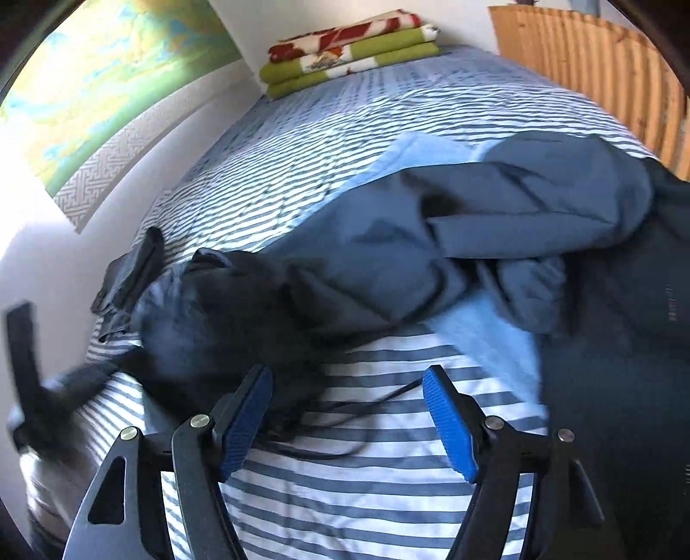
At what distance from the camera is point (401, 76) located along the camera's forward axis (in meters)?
0.63

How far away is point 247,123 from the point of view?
95.7 cm

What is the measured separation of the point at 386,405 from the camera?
0.592ft

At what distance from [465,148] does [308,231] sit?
22.6cm

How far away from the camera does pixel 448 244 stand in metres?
0.17

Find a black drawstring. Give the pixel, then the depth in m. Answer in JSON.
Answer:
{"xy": [397, 391], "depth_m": 0.182}

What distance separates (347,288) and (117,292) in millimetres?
447

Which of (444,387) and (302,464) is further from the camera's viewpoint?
(302,464)

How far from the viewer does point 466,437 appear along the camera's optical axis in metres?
0.07

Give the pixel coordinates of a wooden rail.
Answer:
(582, 65)

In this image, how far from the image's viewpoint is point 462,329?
0.608 ft

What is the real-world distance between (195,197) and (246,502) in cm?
69.9

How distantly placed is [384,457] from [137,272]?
0.50m

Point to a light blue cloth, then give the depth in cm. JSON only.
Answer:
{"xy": [475, 332], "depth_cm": 18.0}

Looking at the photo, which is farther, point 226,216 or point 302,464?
point 226,216

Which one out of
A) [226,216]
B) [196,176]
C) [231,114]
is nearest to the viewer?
[226,216]

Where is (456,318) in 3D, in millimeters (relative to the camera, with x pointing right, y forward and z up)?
(87, 191, -16)

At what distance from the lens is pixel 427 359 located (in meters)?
0.19

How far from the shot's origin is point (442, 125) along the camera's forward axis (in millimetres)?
347

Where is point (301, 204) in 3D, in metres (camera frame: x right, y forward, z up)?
(-0.061, 0.356, 0.132)
